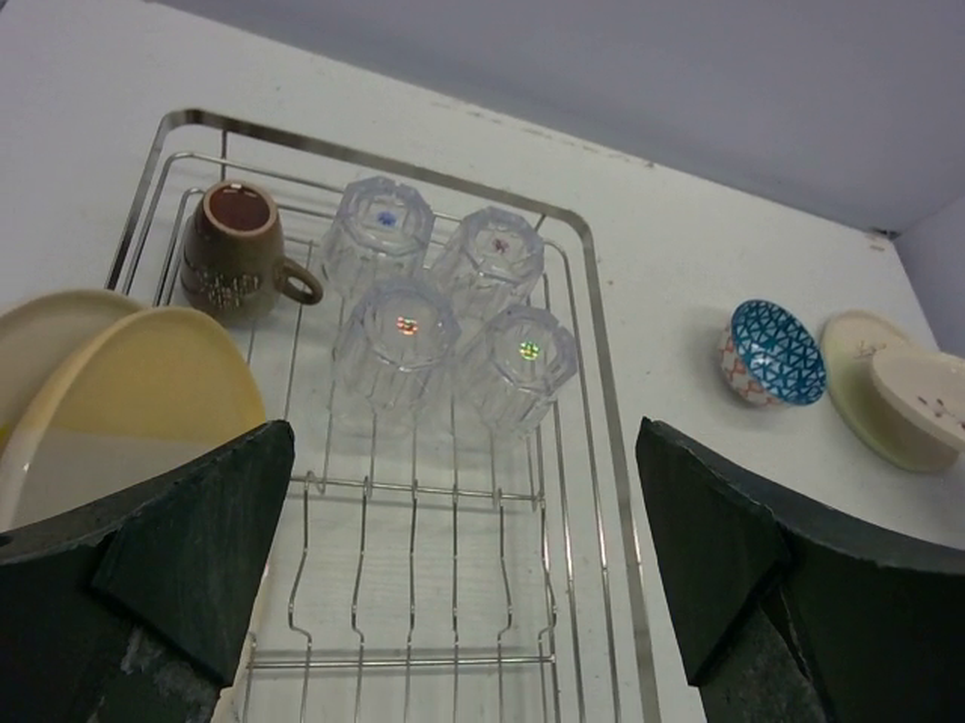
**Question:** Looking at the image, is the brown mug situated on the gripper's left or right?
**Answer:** Left

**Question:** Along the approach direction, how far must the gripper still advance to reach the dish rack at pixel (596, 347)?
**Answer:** 30.4 centimetres

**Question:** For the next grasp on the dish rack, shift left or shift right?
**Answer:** Right

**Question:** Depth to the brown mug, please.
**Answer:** 35.1 centimetres

